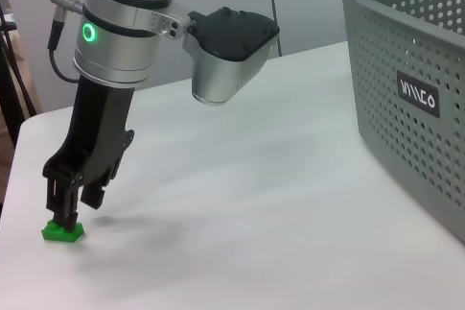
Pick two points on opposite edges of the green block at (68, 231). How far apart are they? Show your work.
Physical size ≈ 3.5 cm
Edges: (42, 229), (83, 233)
Size in pixels = √((83 − 42)² + (233 − 229)²) = 41 px
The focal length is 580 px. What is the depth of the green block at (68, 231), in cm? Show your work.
Depth = focal length × physical size / size in pixels = 580 × 3.5 / 41 = 49.5 cm
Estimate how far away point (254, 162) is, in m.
0.579
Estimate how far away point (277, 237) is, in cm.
46.2
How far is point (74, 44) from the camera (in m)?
0.927
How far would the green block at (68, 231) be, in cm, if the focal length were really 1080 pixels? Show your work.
Depth = focal length × physical size / size in pixels = 1080 × 3.5 / 41 = 92.2 cm
